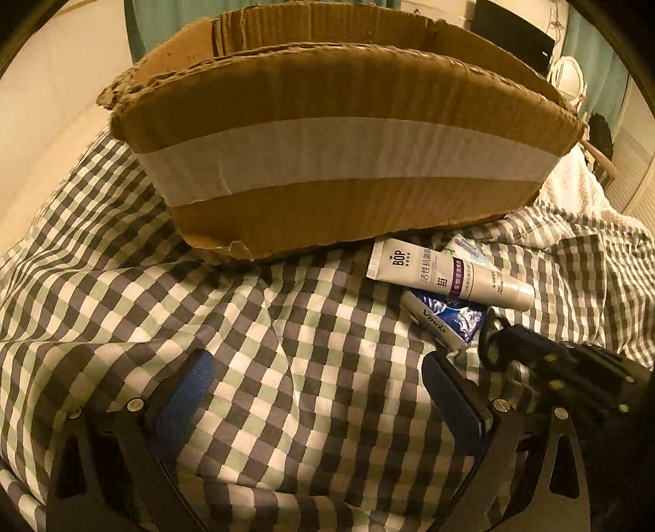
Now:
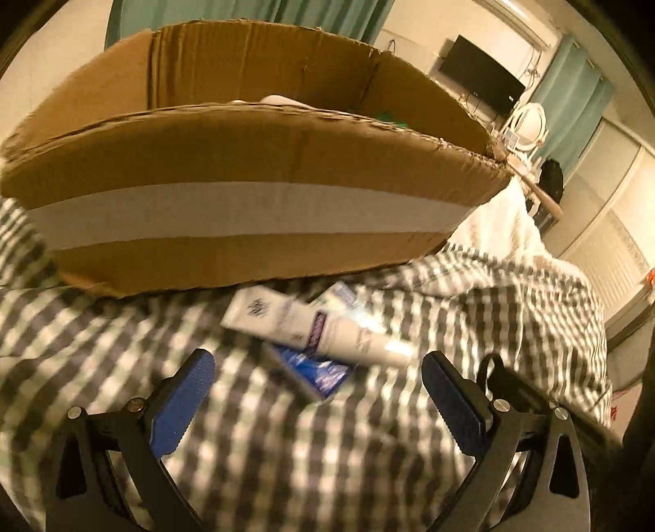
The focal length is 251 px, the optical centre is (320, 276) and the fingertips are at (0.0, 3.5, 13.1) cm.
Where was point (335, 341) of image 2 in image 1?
[475, 283]
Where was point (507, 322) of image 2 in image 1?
[593, 271]
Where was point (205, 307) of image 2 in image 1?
[337, 266]
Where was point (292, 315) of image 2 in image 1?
[434, 261]
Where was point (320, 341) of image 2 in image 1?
[463, 284]
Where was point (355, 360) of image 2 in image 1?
[491, 302]
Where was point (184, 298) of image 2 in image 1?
[313, 259]
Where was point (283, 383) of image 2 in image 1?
[423, 335]
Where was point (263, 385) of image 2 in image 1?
[407, 338]
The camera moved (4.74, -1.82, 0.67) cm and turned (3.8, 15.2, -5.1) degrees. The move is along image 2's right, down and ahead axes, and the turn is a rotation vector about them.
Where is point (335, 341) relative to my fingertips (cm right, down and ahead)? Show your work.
In image 1: (475, 283)
Lens distortion: too large to triangulate
Depth ≈ 14.7 cm
Right of the camera ≈ 0.9 cm
Down from the camera ≈ 4.0 cm
Offset = (right, down, depth) - fingertips = (0.9, 4.0, 14.7) - (0.0, 3.5, 13.1) = (0.9, 0.5, 1.6) cm
If I closed now, would that point be between the fingertips? maybe
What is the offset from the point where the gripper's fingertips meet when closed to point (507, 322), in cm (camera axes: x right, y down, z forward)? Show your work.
In image 1: (593, 271)
Lens distortion: too large to triangulate
Depth ≈ 20.7 cm
Right of the camera ≈ 19.6 cm
Down from the camera ≈ 4.9 cm
Offset = (right, down, depth) - fingertips = (19.6, 4.9, 20.7) - (0.0, 3.5, 13.1) = (19.6, 1.4, 7.6) cm
If I closed now, would that point be between the fingertips? no
